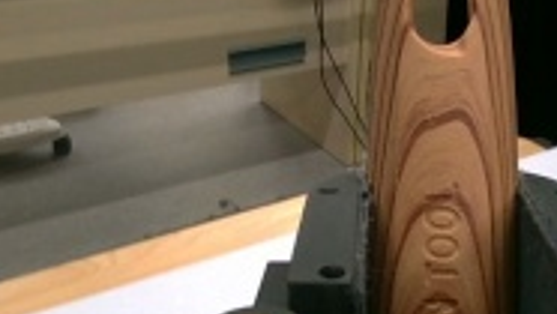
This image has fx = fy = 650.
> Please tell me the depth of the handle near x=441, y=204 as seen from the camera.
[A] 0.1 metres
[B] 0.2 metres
[A]
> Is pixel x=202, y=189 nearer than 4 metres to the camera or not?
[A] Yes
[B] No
[A]
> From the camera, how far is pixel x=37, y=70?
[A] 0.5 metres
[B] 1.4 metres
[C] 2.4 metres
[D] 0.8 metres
[B]
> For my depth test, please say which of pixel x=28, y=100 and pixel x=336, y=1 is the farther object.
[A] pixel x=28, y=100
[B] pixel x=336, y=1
[B]
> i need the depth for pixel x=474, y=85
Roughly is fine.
0.1 metres.
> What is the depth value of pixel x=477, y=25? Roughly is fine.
0.1 metres.
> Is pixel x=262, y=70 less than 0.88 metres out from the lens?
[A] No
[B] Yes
[A]
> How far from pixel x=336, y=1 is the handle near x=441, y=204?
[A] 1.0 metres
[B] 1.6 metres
[B]
